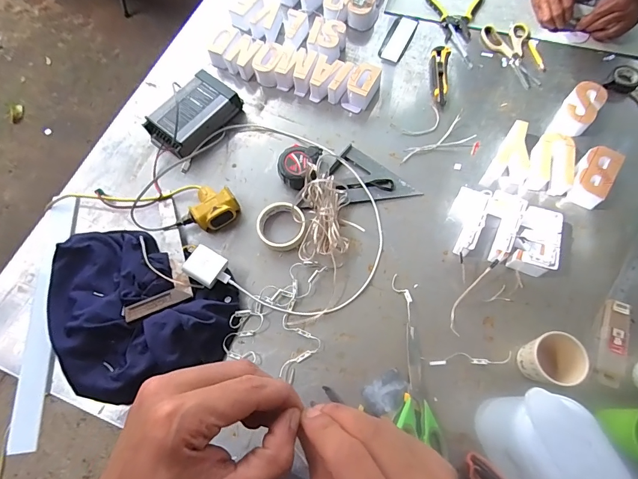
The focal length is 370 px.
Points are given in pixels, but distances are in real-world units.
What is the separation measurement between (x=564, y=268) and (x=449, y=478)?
0.573 m

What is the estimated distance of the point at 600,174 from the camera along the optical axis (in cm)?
67.8

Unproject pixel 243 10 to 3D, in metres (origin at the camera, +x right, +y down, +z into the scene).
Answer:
(-0.176, -0.539, 0.886)

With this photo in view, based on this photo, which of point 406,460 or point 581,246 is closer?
point 406,460

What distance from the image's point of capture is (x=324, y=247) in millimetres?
678

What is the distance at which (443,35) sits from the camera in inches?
34.63

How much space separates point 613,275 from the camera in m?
0.643

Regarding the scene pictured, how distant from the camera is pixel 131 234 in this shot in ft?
2.351

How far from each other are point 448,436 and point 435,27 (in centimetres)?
88.6

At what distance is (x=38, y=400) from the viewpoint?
0.638m

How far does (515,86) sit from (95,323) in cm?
95.8

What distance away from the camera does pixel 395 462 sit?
0.631ft

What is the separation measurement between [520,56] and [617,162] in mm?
339

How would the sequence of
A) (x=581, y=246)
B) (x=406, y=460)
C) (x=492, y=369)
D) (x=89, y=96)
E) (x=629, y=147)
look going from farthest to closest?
(x=89, y=96), (x=629, y=147), (x=581, y=246), (x=492, y=369), (x=406, y=460)

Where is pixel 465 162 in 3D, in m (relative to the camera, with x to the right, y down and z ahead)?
(0.302, -0.157, 0.749)

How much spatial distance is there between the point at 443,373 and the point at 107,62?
7.245 ft

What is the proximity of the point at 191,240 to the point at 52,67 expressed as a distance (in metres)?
2.007

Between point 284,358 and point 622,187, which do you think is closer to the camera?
point 284,358

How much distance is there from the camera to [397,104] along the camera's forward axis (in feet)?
2.665

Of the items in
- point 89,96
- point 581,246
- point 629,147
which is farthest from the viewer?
point 89,96

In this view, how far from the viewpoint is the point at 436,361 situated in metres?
0.604

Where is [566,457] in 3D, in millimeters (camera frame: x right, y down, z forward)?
(266, 234, 388)
